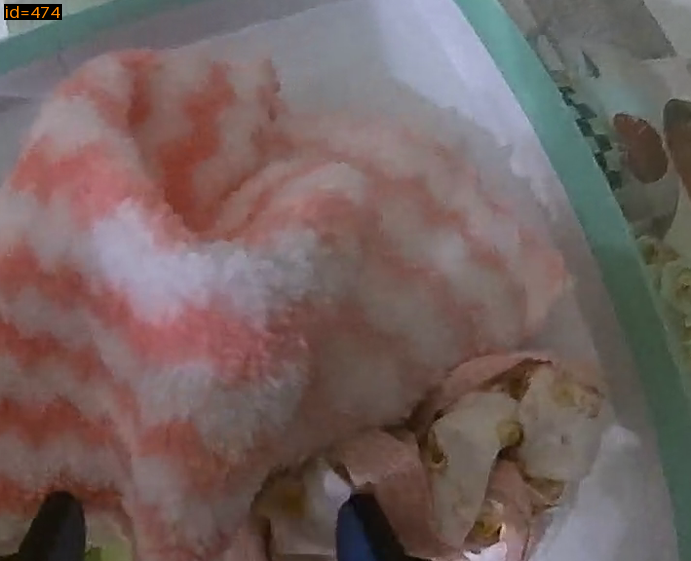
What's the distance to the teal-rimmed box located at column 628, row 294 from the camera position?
Approximately 0.147 metres
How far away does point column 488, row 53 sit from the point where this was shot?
Approximately 0.172 metres
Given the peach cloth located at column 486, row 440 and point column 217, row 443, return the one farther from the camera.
The peach cloth located at column 486, row 440
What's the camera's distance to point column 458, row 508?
Approximately 0.119 metres
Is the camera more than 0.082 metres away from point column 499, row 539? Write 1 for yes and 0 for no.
1
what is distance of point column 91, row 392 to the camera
Approximately 0.103 metres
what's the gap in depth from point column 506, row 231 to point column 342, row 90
Approximately 0.037 metres
